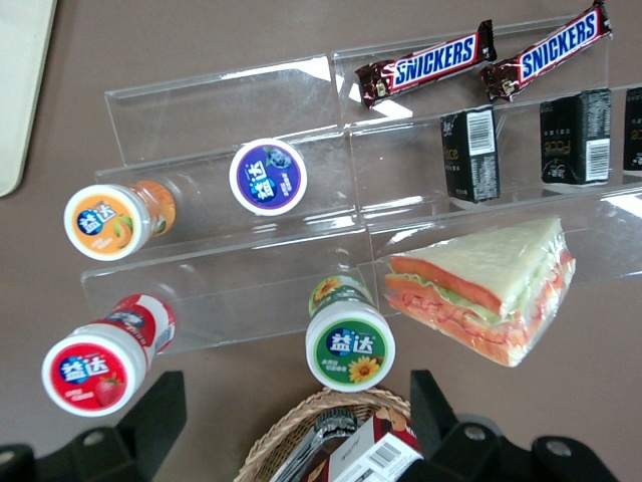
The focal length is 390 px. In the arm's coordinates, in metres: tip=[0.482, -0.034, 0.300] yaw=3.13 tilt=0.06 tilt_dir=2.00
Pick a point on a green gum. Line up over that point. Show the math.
Green gum: at (349, 342)
Spot straight below the gripper: (311, 239)
Gap right in the image: about 0.026 m
Gap up in the image: about -0.024 m
Image right, in the arm's axes = (cos(yaw), sin(yaw)) = (cos(3.13), sin(3.13)) = (-1.000, 0.012)
Image up, in the arm's axes = (-sin(yaw), cos(yaw)) = (-0.012, -1.000)
Move = gap right * image right + gap up * image up = 0.026 * (-1.000, 0.012) + (-0.024) * (-0.012, -1.000) = (-0.026, 0.024) m
Goal = tip + move = (0.482, -0.034) + (-0.026, 0.024) = (0.456, -0.010) m
Distance to move = sqrt((-0.026)^2 + 0.024^2) = 0.035 m
Lined up before the move (within 0.02 m)? 0.035 >= 0.02, so no
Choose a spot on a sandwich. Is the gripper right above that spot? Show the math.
Sandwich: at (482, 286)
Spot straight below the gripper: (311, 239)
Gap right in the image: about 0.102 m
Gap up in the image: about 0.012 m, after correcting for the viewing angle (in raw pixels, the point is below the landing spot)
Image right, in the arm's axes = (cos(yaw), sin(yaw)) = (cos(3.13), sin(3.13)) = (-1.000, 0.012)
Image up, in the arm's axes = (-sin(yaw), cos(yaw)) = (-0.012, -1.000)
Move = gap right * image right + gap up * image up = 0.102 * (-1.000, 0.012) + 0.012 * (-0.012, -1.000) = (-0.102, -0.011) m
Goal = tip + move = (0.482, -0.034) + (-0.102, -0.011) = (0.380, -0.045) m
Distance to move = sqrt((-0.102)^2 + (-0.011)^2) = 0.103 m
Lined up (within 0.02 m)? 0.103 >= 0.02, so no
